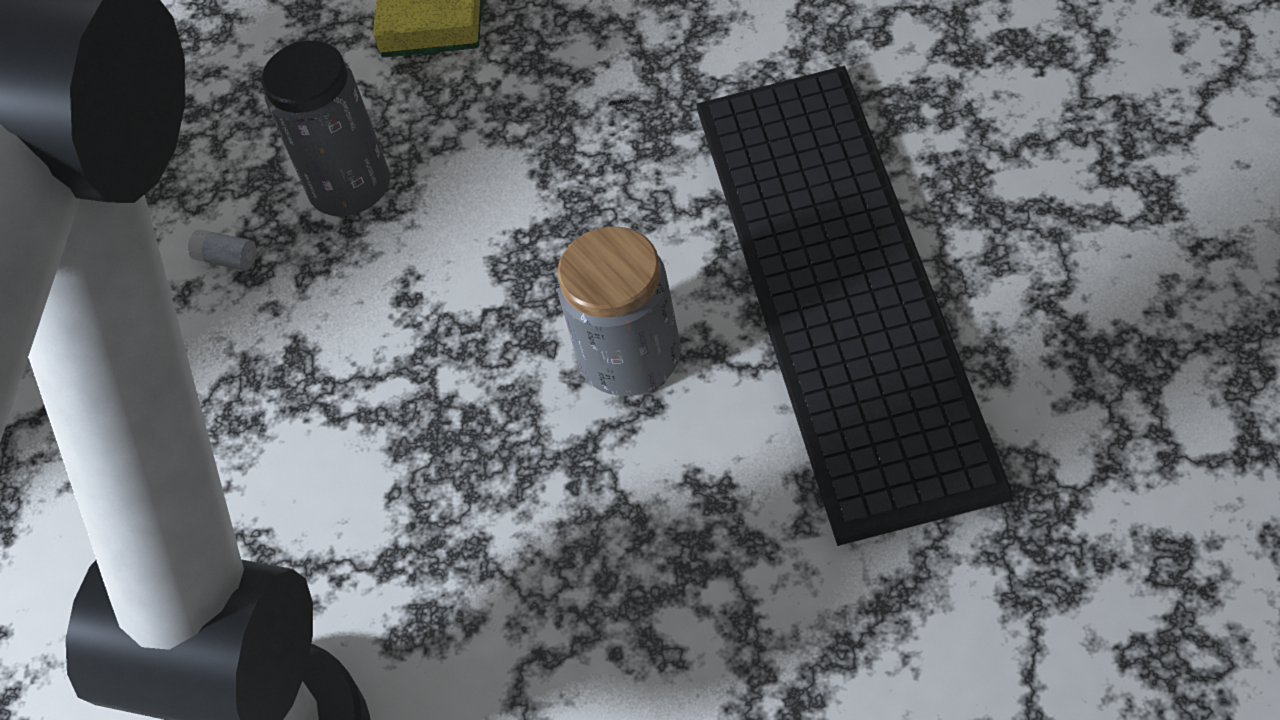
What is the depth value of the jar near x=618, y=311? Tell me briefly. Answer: About 4.4 feet.
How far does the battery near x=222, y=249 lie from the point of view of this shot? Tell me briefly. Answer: The camera is 5.0 feet from the battery near x=222, y=249.
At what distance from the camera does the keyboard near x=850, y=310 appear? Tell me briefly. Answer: 4.7 feet or so.
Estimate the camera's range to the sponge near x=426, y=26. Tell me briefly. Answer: Its depth is about 5.3 feet.
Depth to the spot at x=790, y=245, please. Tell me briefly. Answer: The camera is 4.8 feet from the spot at x=790, y=245.
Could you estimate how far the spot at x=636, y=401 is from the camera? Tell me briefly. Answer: That's 4.7 feet.
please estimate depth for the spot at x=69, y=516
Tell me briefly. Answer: Close to 4.7 feet.
